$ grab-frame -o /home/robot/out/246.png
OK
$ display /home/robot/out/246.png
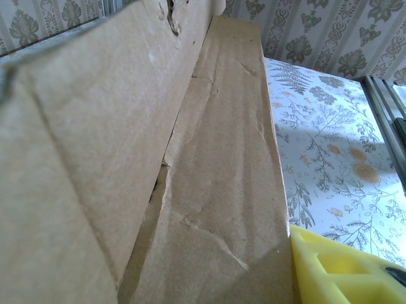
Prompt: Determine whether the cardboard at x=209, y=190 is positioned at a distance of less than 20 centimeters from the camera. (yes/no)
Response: yes

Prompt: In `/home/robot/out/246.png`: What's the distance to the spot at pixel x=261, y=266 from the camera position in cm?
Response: I'd estimate 6.6 centimeters.

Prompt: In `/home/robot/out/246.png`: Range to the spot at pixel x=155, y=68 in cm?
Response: 8.0 centimeters from the camera.

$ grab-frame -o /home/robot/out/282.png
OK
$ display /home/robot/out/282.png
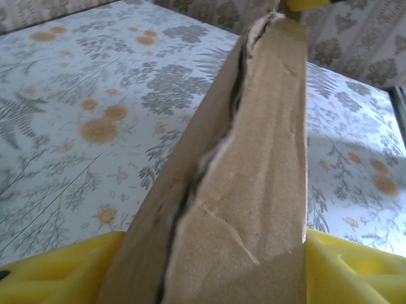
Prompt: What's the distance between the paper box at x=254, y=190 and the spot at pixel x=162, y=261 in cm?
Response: The distance is about 4.2 centimeters.

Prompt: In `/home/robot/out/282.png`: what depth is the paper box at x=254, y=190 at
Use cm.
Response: 9.3 centimeters.

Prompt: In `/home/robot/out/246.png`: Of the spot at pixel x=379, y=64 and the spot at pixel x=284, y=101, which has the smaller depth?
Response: Looks like the spot at pixel x=284, y=101.

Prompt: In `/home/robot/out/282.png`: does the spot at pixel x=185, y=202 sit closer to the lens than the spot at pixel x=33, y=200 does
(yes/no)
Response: yes

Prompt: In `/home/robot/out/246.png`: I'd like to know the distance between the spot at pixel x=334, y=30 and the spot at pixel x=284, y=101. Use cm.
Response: 27.8 centimeters or so.

